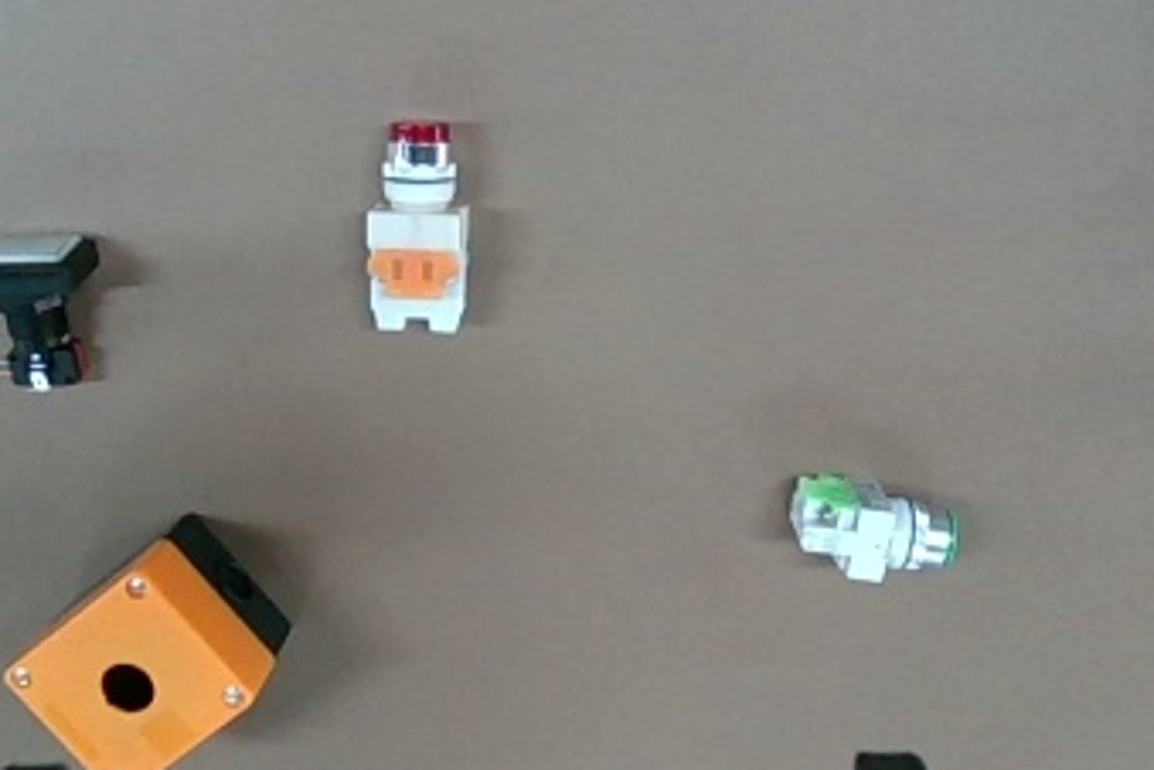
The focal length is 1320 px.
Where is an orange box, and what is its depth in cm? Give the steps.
Location: (161, 652)
Opposite edges: (93, 589), (216, 730)
Span in the image = √((216 − 93)² + (730 − 589)²) = 187 px
Actual span ≈ 7.4 cm
Distance from the camera = focal length × actual span ÷ span in the image = 1320 × 7.4 ÷ 187 = 52.2 cm
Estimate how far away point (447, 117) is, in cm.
53.0
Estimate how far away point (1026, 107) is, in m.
0.517
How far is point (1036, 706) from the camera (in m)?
0.573
